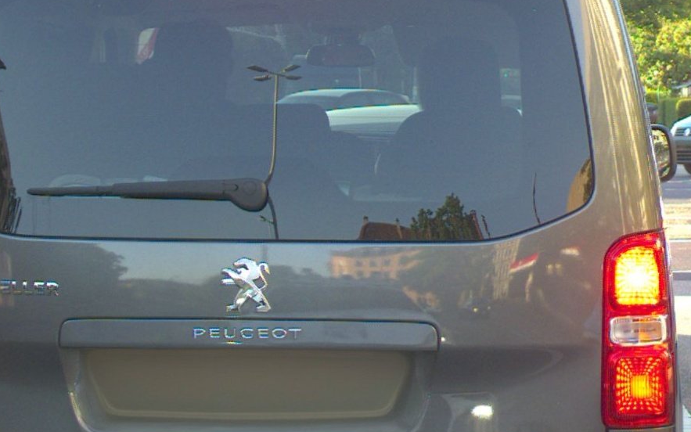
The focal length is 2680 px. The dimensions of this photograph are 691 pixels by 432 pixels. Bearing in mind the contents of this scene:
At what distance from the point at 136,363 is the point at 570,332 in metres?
0.89

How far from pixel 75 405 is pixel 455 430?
0.79 meters

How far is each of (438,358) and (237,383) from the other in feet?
1.36

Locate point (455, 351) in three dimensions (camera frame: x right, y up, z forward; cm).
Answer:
(22, -28, 549)

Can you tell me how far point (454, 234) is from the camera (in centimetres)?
551

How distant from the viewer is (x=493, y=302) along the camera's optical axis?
552cm

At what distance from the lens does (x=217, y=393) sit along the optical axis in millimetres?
5525

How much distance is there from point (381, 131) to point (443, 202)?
219 millimetres

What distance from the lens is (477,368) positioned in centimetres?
543

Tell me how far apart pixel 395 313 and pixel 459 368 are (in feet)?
0.58

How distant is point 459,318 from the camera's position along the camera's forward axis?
5.50 meters

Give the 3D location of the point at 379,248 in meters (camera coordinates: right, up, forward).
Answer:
(0.07, -0.07, 5.45)

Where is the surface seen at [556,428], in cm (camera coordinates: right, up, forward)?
(43, -43, 552)

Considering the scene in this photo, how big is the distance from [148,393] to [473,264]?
2.39 ft

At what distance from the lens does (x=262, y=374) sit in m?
5.59

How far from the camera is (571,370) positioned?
5.50m

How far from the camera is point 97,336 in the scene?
218 inches

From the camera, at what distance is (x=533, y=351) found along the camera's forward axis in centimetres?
550
